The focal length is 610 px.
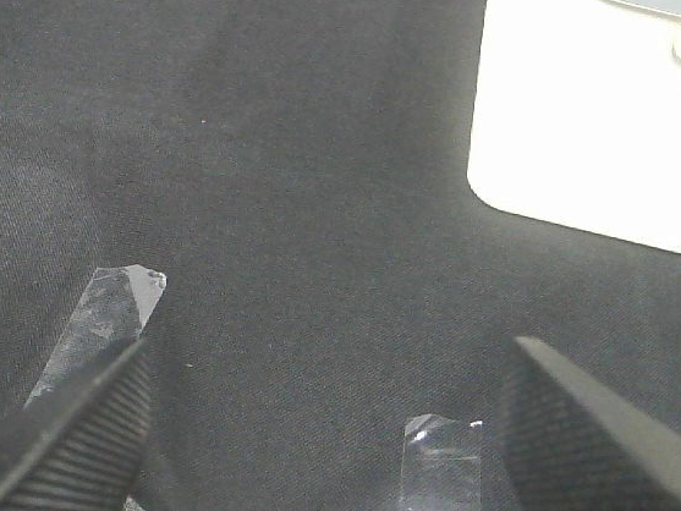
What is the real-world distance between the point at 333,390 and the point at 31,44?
40.6 cm

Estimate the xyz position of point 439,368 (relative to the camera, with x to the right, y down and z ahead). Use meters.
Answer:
(0.062, 0.070, 0.389)

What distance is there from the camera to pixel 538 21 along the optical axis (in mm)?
349

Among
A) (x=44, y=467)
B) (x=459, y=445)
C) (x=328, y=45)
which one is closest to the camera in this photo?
(x=44, y=467)

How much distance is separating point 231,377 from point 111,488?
0.895ft

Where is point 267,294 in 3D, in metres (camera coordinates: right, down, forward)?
(-0.049, 0.026, 0.407)

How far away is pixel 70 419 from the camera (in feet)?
0.285

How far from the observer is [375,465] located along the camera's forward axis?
1.152ft

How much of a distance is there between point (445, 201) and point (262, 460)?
0.768ft

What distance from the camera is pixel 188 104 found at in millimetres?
503

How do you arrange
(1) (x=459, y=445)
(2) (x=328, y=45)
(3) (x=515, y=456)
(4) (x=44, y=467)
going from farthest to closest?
(2) (x=328, y=45)
(1) (x=459, y=445)
(3) (x=515, y=456)
(4) (x=44, y=467)

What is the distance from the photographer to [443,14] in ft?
2.028

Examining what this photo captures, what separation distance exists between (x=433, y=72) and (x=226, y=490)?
39.9cm

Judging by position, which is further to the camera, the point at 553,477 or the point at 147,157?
the point at 147,157

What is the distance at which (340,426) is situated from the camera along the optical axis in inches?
14.24

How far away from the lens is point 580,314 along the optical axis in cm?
42.3

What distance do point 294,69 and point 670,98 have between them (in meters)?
0.309

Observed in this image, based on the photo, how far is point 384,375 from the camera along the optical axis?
38.2cm

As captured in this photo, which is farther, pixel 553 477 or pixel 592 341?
pixel 592 341

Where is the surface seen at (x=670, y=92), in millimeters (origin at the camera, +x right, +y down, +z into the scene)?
(187, -93, 350)

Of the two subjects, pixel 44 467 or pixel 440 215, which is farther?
pixel 440 215

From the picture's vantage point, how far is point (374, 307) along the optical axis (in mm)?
409

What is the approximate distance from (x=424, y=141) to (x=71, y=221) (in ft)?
0.919
